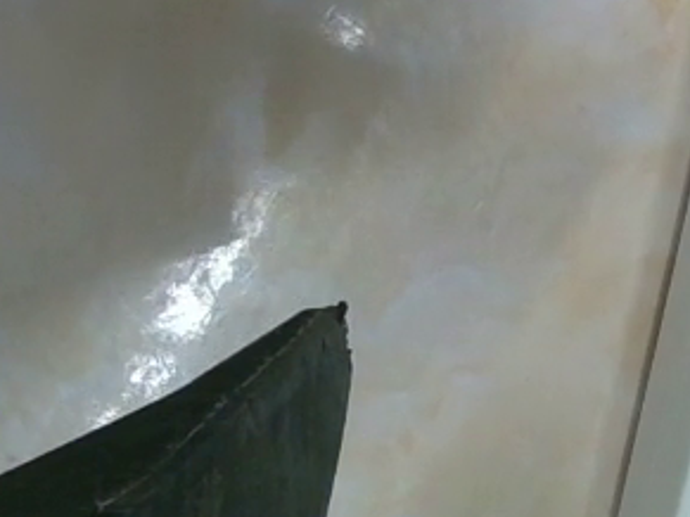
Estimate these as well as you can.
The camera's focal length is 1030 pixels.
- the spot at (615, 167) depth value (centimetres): 19.6
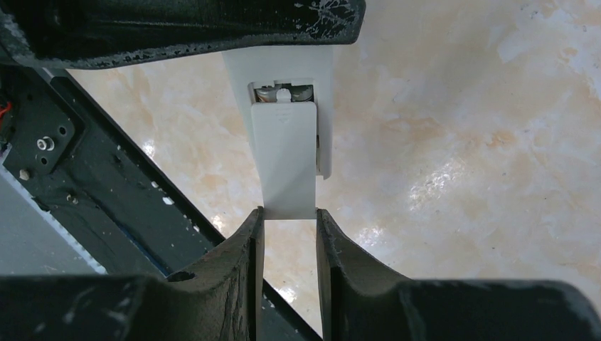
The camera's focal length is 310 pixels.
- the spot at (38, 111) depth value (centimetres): 26.8
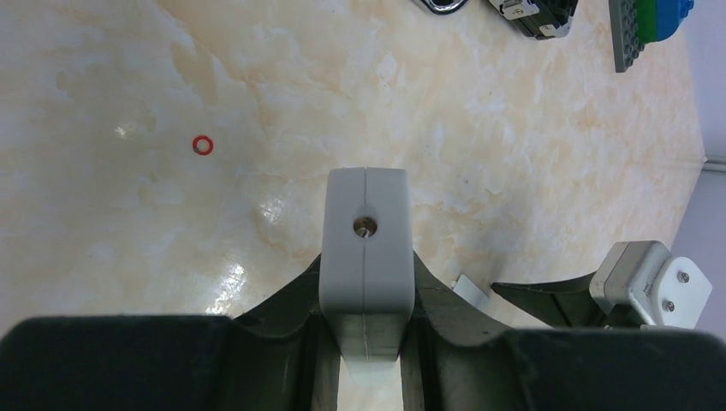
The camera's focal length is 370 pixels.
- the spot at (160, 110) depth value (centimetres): 16.2
